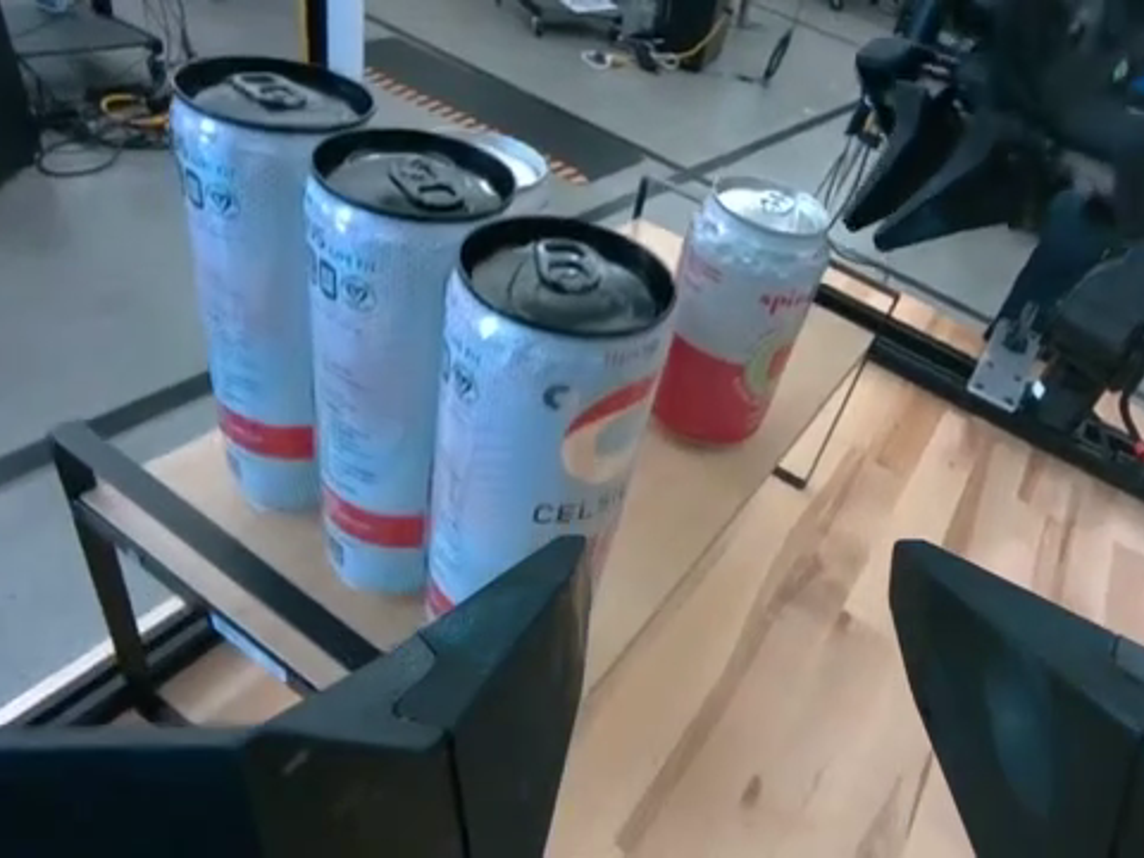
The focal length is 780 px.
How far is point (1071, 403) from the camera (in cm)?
72.9
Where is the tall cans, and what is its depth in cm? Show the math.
Location: (499, 408)
Endpoints: (438, 412), (645, 429)
Apparent span = √((645 - 438)² + (429 - 412)²) = 208 px
True span ≈ 5.3 cm
Distance from the camera = focal length · true span / apparent span = 780 · 5.3 / 208 = 19.9 cm
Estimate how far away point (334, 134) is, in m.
0.21
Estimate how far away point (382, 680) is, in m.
0.07
